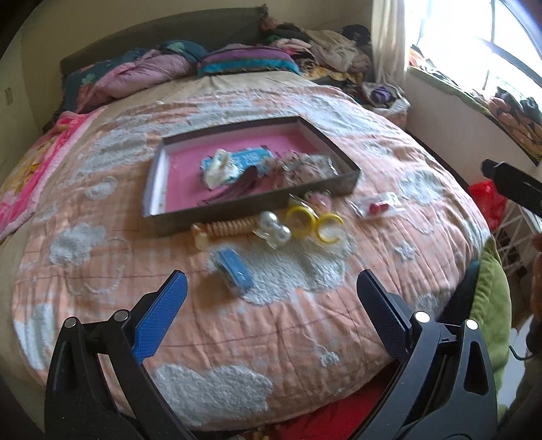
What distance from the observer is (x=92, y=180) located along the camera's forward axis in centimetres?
32.3

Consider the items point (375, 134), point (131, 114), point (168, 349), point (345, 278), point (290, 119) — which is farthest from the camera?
point (131, 114)

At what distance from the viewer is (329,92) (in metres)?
0.71

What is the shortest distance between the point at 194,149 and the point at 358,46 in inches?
79.15

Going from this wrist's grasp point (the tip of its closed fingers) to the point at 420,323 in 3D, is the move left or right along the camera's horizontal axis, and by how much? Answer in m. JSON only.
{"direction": "right", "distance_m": 0.058}

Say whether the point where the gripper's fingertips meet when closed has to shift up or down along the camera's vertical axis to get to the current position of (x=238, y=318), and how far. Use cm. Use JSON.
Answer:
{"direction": "down", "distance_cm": 6.7}

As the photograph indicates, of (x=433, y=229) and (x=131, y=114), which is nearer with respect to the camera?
(x=433, y=229)

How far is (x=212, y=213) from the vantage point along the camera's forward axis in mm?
240

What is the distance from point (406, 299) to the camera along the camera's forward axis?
0.669 feet

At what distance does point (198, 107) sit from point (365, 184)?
1.768 ft

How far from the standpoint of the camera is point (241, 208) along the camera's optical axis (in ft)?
0.82

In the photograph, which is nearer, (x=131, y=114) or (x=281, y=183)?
(x=281, y=183)

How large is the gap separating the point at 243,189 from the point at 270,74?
100.0 centimetres

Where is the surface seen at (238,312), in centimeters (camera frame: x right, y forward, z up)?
(-3.2, 19.3, -9.7)

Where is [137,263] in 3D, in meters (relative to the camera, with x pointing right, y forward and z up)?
(-0.164, 0.215, -0.059)

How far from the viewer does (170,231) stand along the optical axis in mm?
242

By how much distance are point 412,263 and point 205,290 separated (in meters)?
0.26

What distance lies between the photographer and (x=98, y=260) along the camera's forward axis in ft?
0.68

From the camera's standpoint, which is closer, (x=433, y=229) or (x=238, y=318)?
(x=238, y=318)

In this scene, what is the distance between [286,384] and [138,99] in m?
1.23

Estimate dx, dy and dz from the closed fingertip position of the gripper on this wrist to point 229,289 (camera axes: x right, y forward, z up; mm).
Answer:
(-43, 78, -43)

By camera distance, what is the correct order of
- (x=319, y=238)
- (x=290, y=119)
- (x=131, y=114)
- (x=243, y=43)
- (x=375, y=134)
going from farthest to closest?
(x=243, y=43), (x=131, y=114), (x=375, y=134), (x=290, y=119), (x=319, y=238)

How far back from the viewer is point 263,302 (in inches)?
7.93

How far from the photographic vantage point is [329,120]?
51.4 centimetres

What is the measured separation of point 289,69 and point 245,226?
1247mm

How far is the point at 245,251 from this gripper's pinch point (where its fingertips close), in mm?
114

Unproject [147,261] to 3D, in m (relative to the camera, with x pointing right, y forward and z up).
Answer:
(-0.149, 0.219, -0.056)
